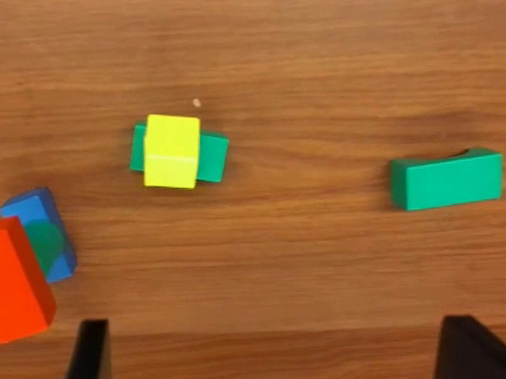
Operator: Hit the green block @ (434, 182) from its left side, as seen in the image: would it move toward the picture's middle?
A) no
B) yes
Robot: A
Operator: Relative to the green block @ (434, 182), is the camera's pointing error a rightward one?
A) no
B) yes
Robot: A
